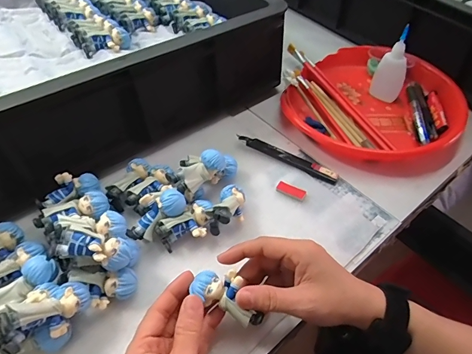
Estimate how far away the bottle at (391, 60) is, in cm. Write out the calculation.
Edges: (409, 24), (378, 99)
True span: about 11.7 cm
Apparent span = sqrt((409 - 378)^2 + (99 - 24)^2) = 81 px
Focal length: about 350 px
Distance from the camera = focal length * true span / apparent span = 350 * 11.7 / 81 = 50.6 cm
